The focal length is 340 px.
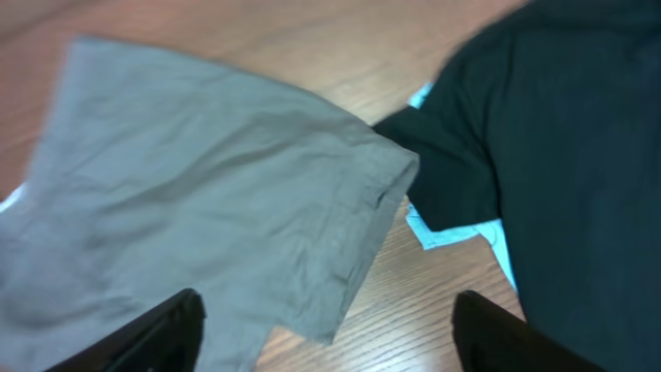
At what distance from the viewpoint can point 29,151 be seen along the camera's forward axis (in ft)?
1.603

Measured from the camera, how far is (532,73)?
0.403m

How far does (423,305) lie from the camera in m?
0.410

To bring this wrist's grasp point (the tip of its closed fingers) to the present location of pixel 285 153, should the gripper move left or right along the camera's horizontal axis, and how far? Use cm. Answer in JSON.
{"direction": "left", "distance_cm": 5.5}

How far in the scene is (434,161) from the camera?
414mm

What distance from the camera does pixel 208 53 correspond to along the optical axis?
1.531 ft

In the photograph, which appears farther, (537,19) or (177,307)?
(537,19)

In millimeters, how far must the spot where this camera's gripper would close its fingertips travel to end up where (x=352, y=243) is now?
334

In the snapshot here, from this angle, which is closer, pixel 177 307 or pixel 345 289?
pixel 177 307

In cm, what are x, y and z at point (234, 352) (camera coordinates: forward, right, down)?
(43.3, -12.0, 21.9)

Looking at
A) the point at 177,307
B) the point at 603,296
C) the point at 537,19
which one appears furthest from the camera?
the point at 537,19

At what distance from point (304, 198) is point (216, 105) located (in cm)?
17.8

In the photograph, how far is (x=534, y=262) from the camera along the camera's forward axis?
39.2 cm

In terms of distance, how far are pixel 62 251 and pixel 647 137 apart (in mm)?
766

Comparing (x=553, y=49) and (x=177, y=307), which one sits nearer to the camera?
(x=177, y=307)

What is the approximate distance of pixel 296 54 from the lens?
0.451 meters

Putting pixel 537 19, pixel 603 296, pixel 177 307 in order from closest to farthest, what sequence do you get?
pixel 177 307, pixel 603 296, pixel 537 19

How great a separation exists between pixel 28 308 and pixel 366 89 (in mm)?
562

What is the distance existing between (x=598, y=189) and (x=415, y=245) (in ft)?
0.722

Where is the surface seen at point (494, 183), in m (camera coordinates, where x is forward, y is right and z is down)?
(0.402, 0.200, -0.001)

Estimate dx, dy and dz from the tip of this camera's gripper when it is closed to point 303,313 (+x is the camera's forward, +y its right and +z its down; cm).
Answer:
(33.2, -3.1, 13.0)

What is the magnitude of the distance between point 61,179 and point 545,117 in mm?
655

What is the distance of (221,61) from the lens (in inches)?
18.24

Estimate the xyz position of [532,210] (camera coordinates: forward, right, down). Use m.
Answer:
(0.394, 0.242, 0.030)

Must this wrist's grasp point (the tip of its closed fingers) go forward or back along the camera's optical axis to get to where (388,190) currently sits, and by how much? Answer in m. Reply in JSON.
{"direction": "forward", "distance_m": 0.330}

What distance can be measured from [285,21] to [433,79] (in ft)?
0.702

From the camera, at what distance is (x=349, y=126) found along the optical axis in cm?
43.6
